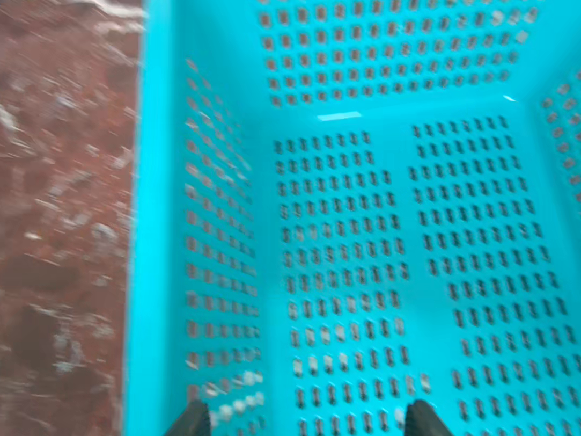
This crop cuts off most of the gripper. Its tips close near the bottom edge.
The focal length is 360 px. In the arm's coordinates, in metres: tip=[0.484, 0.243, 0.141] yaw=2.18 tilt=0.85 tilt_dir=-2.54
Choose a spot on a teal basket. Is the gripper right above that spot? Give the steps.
Teal basket: pixel (483, 198)
Where the gripper would land: (303, 392)
Error right in the picture: about 0.118 m
Error up in the picture: about 0.112 m
Picture right, in the arm's axes = (cos(yaw), sin(yaw)) = (cos(2.18), sin(2.18)) = (-0.572, 0.820)
Picture up, in the arm's axes = (-sin(yaw), cos(yaw)) = (-0.820, -0.572)
Move = error right * picture right + error up * picture up = 0.118 * (-0.572, 0.820) + 0.112 * (-0.820, -0.572) = (-0.159, 0.033) m
New position = tip + move = (0.484, 0.243) + (-0.159, 0.033) = (0.325, 0.276) m
Distance to move = sqrt((-0.159)^2 + 0.033^2) = 0.162 m
Lined up (within 0.02 m)? 0.162 >= 0.02, so no
